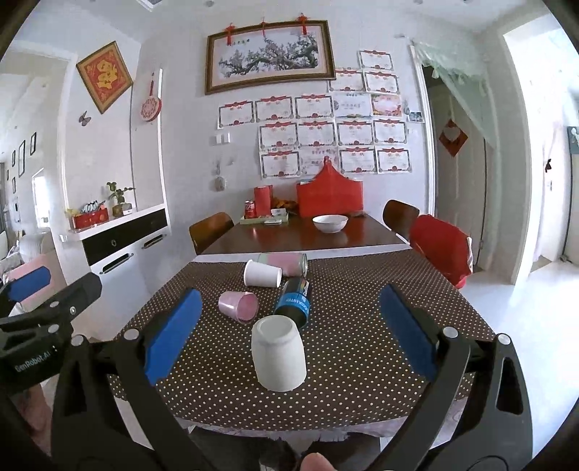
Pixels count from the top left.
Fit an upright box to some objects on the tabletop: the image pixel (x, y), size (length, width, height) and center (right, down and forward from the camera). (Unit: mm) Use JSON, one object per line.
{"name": "white ceramic cup", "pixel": [278, 350], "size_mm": [66, 61, 107], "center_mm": [-18, 181, 285]}

